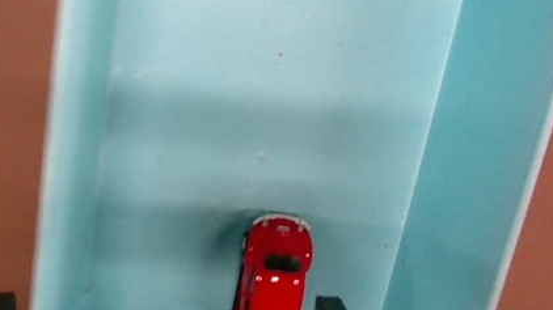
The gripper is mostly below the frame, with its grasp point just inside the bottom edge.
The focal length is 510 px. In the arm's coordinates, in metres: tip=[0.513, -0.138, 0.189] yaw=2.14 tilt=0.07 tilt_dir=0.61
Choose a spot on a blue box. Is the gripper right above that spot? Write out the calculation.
Blue box: at (333, 47)
Where the gripper would land: (184, 161)
Gap right in the picture ≈ 0.100 m
Gap up in the picture ≈ 0.076 m
Picture right, in the arm's axes = (cos(yaw), sin(yaw)) = (cos(2.14), sin(2.14)) = (-0.539, 0.842)
Picture up, in the arm's axes = (-sin(yaw), cos(yaw)) = (-0.842, -0.539)
Move = gap right × picture right + gap up × picture up = 0.100 × (-0.539, 0.842) + 0.076 × (-0.842, -0.539) = (-0.118, 0.043) m
Goal = tip + move = (0.513, -0.138) + (-0.118, 0.043) = (0.395, -0.095) m
Length of the move = √((-0.118)² + 0.043²) = 0.126 m
Lined up (within 0.02 m)? 0.126 ≥ 0.02, so no
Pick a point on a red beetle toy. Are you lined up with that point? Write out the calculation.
Red beetle toy: at (277, 241)
Where the gripper would land: (184, 161)
Gap right in the picture ≈ 0.060 m
Gap up in the picture ≈ -0.048 m
Picture right, in the arm's axes = (cos(yaw), sin(yaw)) = (cos(2.14), sin(2.14)) = (-0.539, 0.842)
Picture up, in the arm's axes = (-sin(yaw), cos(yaw)) = (-0.842, -0.539)
Move = gap right × picture right + gap up × picture up = 0.060 × (-0.539, 0.842) + (-0.048) × (-0.842, -0.539) = (0.008, 0.076) m
Goal = tip + move = (0.513, -0.138) + (0.008, 0.076) = (0.521, -0.062) m
Length of the move = √(0.008² + 0.076²) = 0.076 m
Lined up (within 0.02 m)? 0.076 ≥ 0.02, so no
